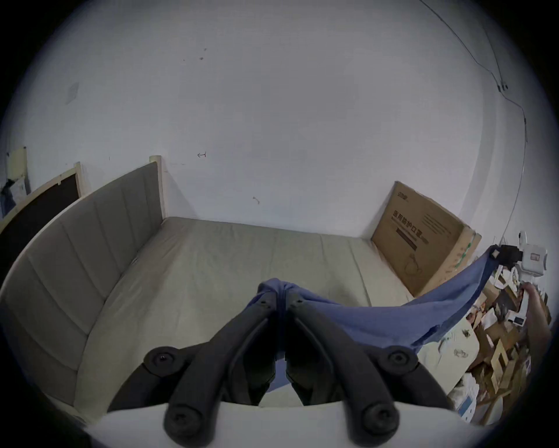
(1) If you measured from the camera, how much farther would the point at (355, 228) be than the point at (411, 298), in centimeters? Leave out the unit.
Solution: 45.3
(2) From the point at (235, 174), how far is the point at (147, 133), in centimeters? Leave out the unit.
Solution: 59.3
(3) what is distance of the point at (232, 315) to the camera
(in centimeters) Leave out the unit.
Solution: 49.1
